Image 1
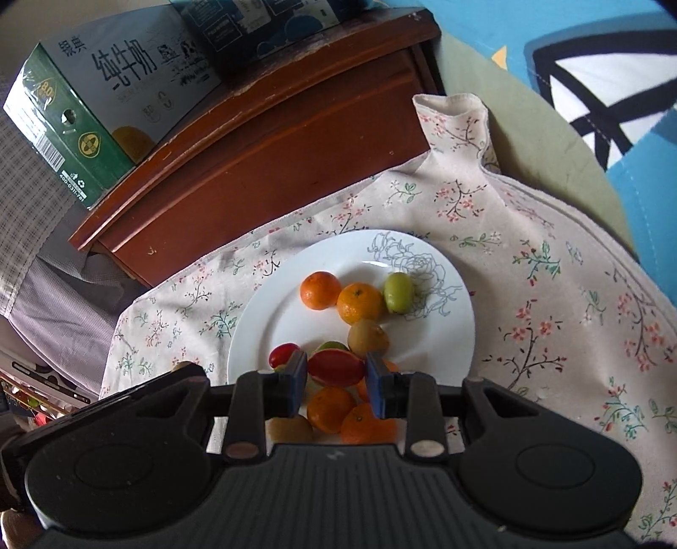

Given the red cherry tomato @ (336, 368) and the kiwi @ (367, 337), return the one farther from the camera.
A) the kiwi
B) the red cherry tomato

A)

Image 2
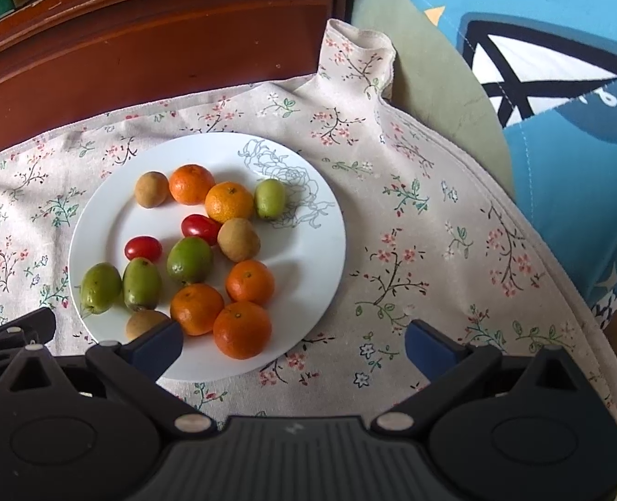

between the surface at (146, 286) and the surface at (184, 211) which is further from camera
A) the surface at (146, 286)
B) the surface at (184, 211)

B)

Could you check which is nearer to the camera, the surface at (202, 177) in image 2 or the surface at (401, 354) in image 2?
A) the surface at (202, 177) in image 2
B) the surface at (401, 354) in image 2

B)

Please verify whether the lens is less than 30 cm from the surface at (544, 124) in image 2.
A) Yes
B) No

A)

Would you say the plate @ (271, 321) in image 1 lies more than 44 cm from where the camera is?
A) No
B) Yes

A)

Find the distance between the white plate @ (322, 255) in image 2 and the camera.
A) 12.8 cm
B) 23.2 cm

B)

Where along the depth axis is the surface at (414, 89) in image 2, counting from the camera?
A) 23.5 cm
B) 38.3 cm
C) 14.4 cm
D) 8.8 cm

A)

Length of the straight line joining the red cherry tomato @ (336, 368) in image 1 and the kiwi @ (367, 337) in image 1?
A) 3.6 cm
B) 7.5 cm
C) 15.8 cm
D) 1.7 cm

B)

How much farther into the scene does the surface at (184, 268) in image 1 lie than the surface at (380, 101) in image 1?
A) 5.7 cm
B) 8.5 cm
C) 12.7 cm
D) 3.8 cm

C)

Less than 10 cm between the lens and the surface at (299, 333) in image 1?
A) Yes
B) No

B)

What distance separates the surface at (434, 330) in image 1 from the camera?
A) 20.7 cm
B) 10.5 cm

A)

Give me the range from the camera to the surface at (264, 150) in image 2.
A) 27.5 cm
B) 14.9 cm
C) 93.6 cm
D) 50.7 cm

A)

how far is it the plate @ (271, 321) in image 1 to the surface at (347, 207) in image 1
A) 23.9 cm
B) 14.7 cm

B)

